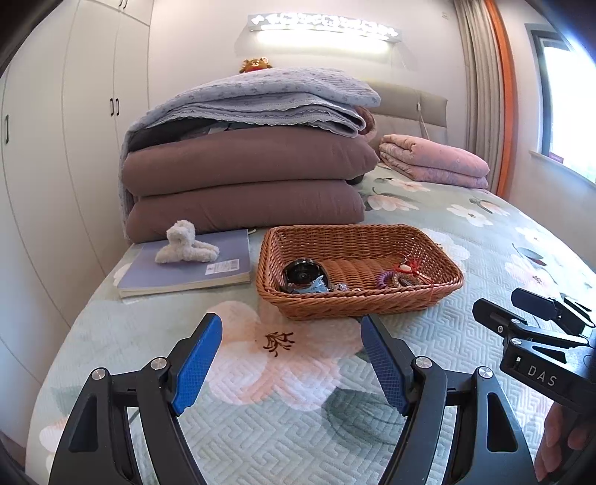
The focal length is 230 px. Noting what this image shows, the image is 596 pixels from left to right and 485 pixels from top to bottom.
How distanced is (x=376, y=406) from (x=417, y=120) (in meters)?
1.870

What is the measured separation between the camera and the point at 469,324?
262mm

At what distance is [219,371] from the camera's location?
23.1cm

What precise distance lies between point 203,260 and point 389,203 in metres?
0.594

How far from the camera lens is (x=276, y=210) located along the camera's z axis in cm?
50.6

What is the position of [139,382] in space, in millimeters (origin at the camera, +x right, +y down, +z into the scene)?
(-56, 46, 60)

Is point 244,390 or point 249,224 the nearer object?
point 244,390

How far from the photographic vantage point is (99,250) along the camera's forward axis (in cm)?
94.9

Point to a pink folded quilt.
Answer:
(436, 159)

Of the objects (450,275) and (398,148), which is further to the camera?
(398,148)

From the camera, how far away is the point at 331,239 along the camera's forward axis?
0.405m

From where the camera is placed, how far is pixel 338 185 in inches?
20.91

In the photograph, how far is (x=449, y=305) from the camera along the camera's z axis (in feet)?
0.985

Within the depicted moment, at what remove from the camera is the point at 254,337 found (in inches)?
10.93

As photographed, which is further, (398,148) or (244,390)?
(398,148)

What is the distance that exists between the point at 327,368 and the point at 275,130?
50.1 centimetres

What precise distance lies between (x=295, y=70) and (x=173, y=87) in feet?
4.839

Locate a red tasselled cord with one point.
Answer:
(408, 266)

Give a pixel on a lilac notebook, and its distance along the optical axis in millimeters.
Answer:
(223,261), 402 millimeters

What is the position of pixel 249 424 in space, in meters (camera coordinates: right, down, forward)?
(-0.043, 0.166, 0.178)

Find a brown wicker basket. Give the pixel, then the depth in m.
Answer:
[443,261], 0.306 m
